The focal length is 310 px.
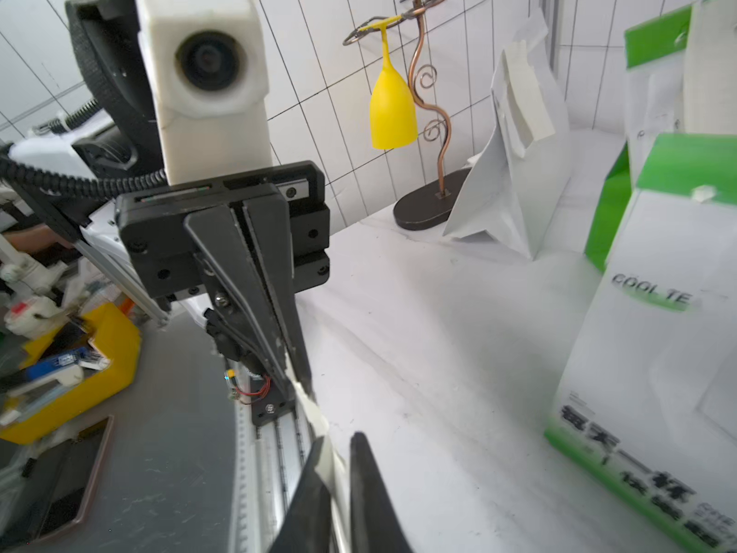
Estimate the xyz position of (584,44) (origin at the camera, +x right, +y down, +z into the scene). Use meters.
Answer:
(0.420, -0.425, 0.654)

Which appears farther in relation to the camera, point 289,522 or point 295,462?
point 295,462

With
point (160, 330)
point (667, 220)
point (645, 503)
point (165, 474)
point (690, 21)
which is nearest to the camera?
point (667, 220)

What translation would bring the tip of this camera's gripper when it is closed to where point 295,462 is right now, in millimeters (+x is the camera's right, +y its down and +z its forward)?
(-86, 173, 296)

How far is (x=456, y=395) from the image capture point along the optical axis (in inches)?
15.56

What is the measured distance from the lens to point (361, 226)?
0.711 metres

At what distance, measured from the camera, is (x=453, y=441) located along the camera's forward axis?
1.184 feet

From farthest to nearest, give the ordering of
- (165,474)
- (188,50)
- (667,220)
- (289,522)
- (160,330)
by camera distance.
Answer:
(160,330)
(165,474)
(667,220)
(188,50)
(289,522)

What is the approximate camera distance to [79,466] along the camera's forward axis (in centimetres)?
46.6

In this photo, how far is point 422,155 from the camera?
2.445 ft

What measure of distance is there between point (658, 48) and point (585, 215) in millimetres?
257

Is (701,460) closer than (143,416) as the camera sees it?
Yes

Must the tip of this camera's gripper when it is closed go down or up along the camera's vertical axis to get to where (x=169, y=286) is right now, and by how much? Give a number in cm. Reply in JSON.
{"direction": "up", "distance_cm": 4.6}

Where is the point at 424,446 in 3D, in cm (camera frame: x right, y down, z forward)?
(6.3, 18.3, 36.5)

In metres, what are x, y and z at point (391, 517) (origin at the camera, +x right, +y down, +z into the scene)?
(0.004, 0.046, 0.064)

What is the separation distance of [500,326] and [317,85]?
511mm

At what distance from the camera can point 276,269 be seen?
0.411 ft

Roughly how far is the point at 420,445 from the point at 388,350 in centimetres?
13.1

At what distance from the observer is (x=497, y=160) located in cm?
43.4

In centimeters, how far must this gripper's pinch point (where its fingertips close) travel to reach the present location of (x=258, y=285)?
6.4

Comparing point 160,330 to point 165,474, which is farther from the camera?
point 160,330

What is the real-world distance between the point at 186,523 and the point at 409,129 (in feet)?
2.071

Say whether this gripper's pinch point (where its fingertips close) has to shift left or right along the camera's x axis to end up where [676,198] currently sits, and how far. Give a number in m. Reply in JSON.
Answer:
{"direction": "right", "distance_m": 0.186}

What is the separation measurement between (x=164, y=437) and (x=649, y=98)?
0.737 metres

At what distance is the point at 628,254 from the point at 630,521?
0.720 feet

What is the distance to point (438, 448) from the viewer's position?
361 millimetres

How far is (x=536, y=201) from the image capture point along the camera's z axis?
1.592 feet
